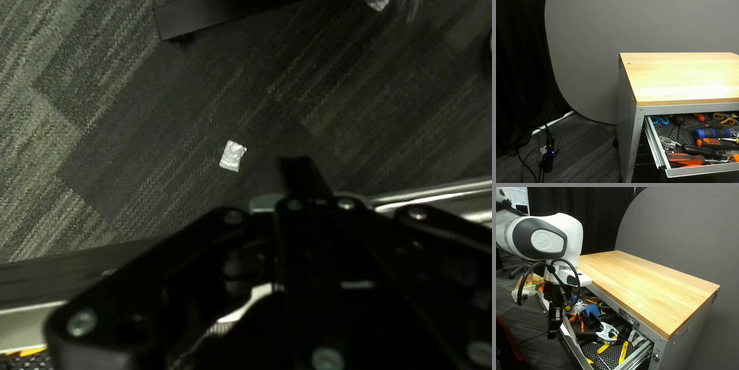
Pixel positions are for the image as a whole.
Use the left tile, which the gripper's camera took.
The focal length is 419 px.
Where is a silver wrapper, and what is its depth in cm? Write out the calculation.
Position in the image: (232, 156)
Edge pixels: (227, 169), (238, 143)
Span in pixels = sqrt((238 - 227)^2 + (169 - 143)^2) = 28 px
Actual span ≈ 7.1 cm
Distance from the camera = focal length * actual span / span in pixels = 419 * 7.1 / 28 = 106.2 cm
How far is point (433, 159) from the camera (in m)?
0.95
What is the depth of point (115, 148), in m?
1.07
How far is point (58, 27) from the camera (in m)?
1.05
